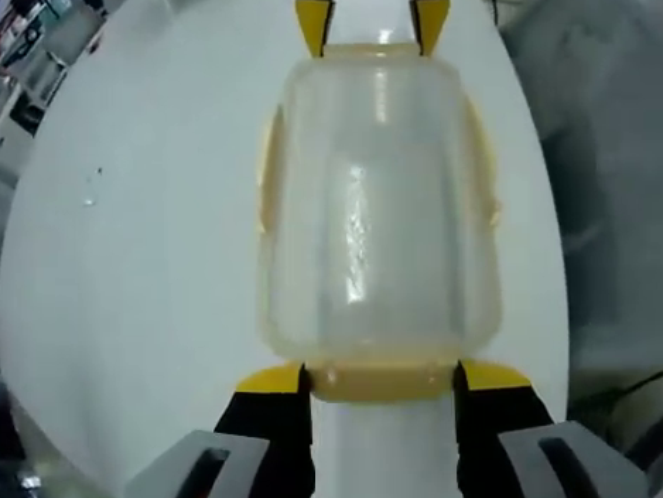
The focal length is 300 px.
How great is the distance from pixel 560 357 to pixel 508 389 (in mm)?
190

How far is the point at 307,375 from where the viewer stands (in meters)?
0.11

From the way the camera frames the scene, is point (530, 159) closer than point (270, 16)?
Yes

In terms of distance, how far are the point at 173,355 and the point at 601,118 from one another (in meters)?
0.48

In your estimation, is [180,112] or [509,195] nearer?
[509,195]

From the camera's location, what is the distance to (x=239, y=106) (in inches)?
12.42

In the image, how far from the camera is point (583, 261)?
0.20 meters

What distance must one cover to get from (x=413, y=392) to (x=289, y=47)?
1.316 feet

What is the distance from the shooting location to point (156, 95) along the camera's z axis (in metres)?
0.36

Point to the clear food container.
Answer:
[375, 215]

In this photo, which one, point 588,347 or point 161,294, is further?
point 161,294

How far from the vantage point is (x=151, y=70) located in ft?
1.29

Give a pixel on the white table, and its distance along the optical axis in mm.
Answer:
[132,251], 298 mm

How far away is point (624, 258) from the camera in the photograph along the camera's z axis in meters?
0.16

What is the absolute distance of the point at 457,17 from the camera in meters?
0.30

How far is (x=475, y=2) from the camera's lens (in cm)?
30.4

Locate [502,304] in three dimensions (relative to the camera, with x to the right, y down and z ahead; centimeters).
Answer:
(13.7, 4.9, 21.4)

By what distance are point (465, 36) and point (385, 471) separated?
1.610ft

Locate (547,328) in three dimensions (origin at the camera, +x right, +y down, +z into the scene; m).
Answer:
(0.179, 0.074, 0.200)
